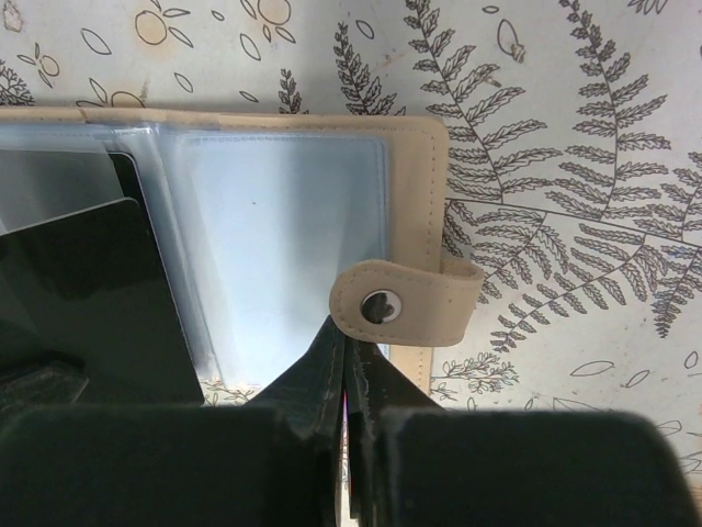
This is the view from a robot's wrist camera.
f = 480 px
The photo places the surface at <647, 148> at a depth of 11 centimeters.
The camera depth at the surface at <287, 279> is 14 centimeters.
The estimated depth of the surface at <531, 30> from the camera is 10 centimeters.
